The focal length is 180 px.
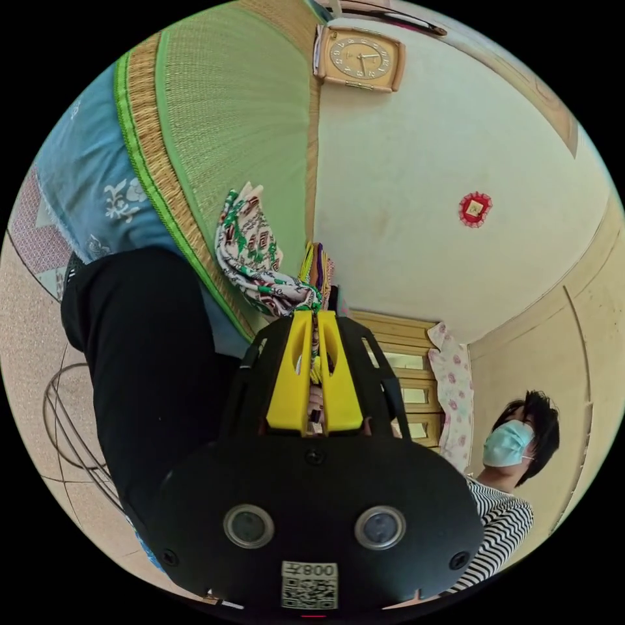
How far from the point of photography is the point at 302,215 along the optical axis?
979mm

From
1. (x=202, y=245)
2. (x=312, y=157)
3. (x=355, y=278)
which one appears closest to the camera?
(x=202, y=245)

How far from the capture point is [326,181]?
111.2 centimetres

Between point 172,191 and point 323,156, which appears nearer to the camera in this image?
point 172,191

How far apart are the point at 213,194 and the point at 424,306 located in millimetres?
2451

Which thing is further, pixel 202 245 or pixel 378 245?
pixel 378 245

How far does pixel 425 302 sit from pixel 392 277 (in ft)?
2.09

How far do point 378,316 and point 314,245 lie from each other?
1.42 m

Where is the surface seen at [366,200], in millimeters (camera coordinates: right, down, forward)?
(379, -879, 1173)

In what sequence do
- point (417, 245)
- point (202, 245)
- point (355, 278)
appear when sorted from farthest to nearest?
point (355, 278), point (417, 245), point (202, 245)

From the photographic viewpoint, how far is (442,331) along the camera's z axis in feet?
7.38

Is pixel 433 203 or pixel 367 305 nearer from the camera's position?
pixel 433 203

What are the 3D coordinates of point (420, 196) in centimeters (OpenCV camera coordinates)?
(77.2, -88.7, 103.6)

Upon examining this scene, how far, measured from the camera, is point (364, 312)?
2412mm

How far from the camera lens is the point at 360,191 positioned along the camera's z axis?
1126 millimetres

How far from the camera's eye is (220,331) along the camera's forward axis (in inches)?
17.57

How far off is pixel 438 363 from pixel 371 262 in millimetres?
1565

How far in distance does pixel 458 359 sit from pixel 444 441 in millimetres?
1139

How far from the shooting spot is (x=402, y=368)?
6.790ft

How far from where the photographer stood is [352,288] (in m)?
2.10

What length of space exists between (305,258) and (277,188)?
2.569 feet

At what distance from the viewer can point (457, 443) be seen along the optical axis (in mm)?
1451

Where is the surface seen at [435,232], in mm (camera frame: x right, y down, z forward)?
(1012, -725, 1246)
